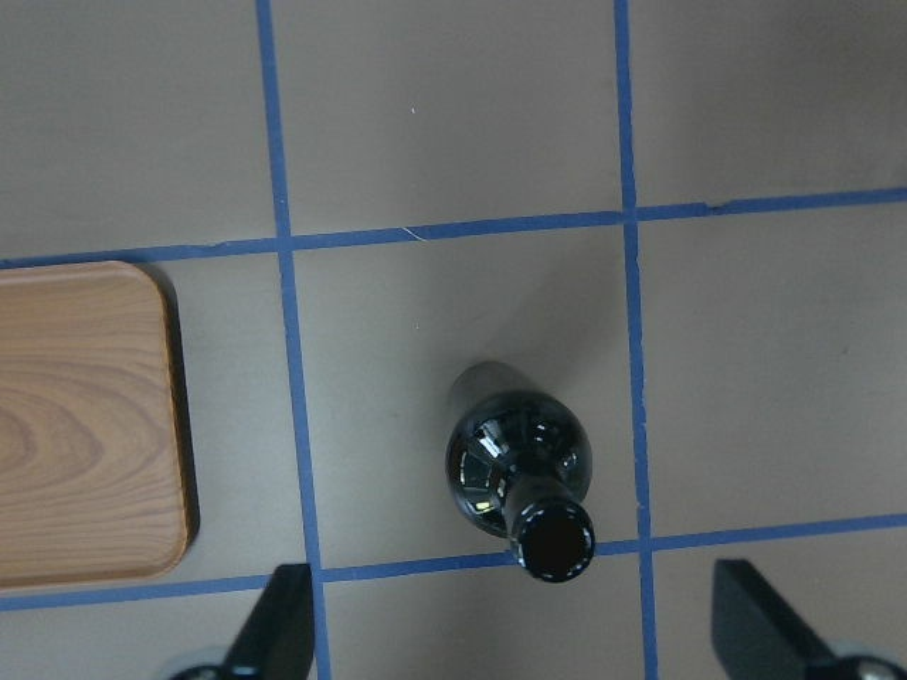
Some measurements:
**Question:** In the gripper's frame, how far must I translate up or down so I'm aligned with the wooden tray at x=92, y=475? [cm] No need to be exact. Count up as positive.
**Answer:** -7

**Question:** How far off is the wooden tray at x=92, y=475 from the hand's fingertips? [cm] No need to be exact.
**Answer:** 41

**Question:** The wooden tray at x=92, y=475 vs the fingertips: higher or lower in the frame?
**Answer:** higher

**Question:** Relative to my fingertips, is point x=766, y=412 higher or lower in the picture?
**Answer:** higher

